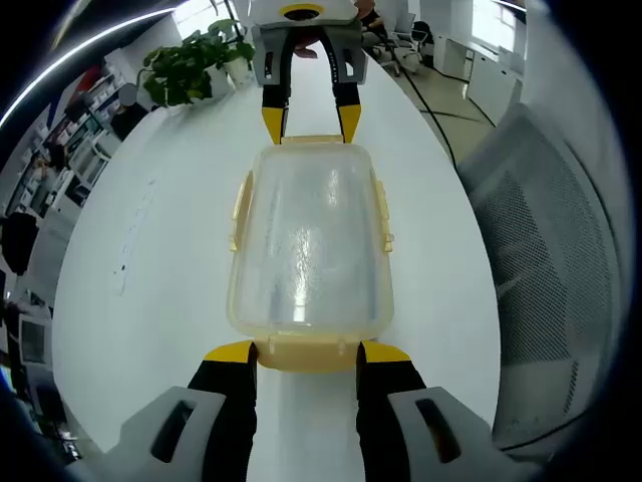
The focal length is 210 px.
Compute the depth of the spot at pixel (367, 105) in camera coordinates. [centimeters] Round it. roughly 38 centimeters
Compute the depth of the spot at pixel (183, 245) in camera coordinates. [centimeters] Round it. roughly 28 centimeters
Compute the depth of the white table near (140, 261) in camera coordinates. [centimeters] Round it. roughly 28 centimeters
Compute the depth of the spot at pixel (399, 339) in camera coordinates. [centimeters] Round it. roughly 19 centimeters
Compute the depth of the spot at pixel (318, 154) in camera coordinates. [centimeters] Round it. roughly 19 centimeters
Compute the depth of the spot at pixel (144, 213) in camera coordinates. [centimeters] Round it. roughly 33 centimeters
